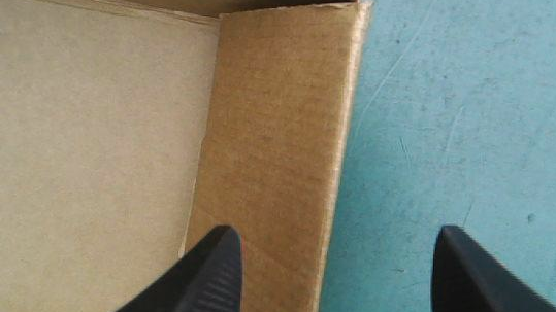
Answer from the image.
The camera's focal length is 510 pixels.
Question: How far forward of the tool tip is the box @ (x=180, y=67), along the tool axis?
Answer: 146 mm.

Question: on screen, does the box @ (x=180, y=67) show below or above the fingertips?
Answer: Above.

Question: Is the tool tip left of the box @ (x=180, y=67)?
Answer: Nope.

